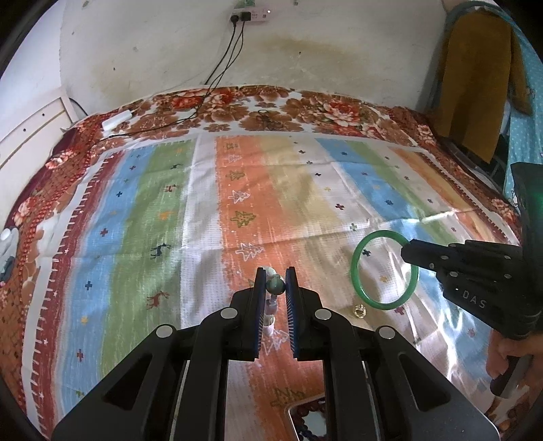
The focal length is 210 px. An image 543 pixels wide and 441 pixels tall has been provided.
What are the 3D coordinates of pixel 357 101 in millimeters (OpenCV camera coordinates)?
(425, -631, 881)

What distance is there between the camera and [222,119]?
0.66 meters

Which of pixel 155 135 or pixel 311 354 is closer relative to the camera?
pixel 311 354

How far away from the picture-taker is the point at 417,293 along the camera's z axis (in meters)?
0.28

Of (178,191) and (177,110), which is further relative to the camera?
(177,110)

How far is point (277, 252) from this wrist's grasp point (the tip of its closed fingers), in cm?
18.7

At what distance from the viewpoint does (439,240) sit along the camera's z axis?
1.215ft

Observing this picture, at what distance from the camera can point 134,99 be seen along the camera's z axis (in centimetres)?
68.2

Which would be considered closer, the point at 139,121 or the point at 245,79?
the point at 139,121

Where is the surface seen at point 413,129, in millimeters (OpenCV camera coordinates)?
(750, -514, 859)

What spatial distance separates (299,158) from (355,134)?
0.38m

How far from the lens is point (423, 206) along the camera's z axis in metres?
0.45

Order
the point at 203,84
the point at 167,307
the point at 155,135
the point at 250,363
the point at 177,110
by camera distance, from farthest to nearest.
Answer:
the point at 203,84 → the point at 177,110 → the point at 155,135 → the point at 167,307 → the point at 250,363

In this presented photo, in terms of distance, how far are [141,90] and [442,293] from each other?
124.4 cm

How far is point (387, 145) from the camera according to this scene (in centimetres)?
72.9

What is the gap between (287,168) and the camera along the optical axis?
48.4 cm

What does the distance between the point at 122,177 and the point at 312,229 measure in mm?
462

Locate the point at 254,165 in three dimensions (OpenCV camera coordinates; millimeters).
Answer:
(-49, -140, 478)

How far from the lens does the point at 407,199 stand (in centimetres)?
45.8

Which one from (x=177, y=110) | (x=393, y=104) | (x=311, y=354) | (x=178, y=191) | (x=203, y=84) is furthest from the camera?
(x=393, y=104)

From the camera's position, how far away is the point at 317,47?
0.69 metres

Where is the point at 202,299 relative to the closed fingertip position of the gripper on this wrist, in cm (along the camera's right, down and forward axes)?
(-9.3, 6.2, 11.6)

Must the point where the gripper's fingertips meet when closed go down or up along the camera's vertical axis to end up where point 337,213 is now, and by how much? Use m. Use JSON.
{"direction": "up", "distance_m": 0.054}

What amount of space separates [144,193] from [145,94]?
70.0 cm

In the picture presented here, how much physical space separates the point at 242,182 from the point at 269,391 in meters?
0.38

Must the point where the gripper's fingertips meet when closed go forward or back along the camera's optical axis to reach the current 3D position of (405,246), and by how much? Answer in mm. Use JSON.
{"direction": "forward", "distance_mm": 40}

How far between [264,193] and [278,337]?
0.27 metres
